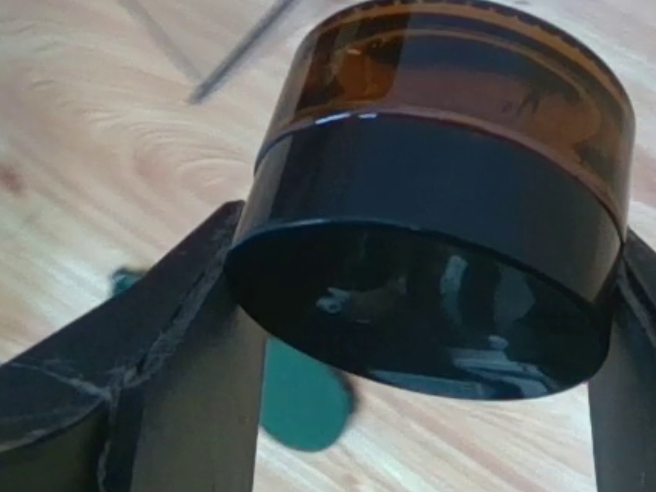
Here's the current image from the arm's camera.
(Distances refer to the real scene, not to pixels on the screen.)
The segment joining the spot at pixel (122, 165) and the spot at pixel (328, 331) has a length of 0.275m.
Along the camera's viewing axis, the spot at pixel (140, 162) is 0.380m out.
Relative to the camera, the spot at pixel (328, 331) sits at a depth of 0.125m.
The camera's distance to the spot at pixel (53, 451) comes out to 0.068m.
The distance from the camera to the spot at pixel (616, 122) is 0.121m.
